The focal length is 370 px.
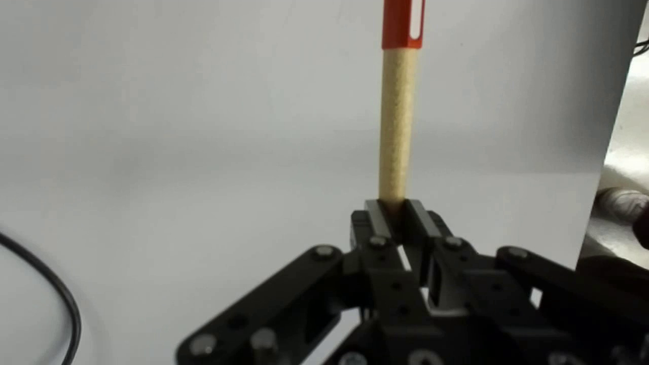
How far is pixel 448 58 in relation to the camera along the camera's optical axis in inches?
10.53

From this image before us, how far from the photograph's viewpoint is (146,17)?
24.1cm

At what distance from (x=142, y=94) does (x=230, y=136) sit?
6.4cm

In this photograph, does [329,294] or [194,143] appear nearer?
[329,294]

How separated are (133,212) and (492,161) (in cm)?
27.7

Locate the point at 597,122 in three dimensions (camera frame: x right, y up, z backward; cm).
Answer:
(21.4, 4.8, -29.2)

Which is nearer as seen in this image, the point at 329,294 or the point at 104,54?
the point at 329,294

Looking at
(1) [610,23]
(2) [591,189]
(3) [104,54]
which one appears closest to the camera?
(3) [104,54]

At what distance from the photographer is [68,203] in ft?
0.879

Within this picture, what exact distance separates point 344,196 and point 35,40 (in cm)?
23.0

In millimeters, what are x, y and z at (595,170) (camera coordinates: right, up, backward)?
(221, 11, -304)

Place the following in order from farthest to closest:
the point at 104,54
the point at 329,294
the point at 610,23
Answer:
the point at 610,23
the point at 104,54
the point at 329,294

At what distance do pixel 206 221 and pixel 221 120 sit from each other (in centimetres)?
7.8

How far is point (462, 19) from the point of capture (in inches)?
10.25

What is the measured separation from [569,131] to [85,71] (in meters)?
0.355

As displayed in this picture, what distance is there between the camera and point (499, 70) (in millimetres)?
273

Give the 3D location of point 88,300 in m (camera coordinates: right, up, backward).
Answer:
(-0.183, -0.091, -0.289)

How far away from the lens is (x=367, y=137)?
0.278m

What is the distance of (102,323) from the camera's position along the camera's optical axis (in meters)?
0.296

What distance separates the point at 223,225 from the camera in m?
0.286

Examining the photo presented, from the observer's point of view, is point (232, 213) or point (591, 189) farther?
point (591, 189)

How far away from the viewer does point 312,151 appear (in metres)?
0.277

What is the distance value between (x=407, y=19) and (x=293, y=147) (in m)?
0.150
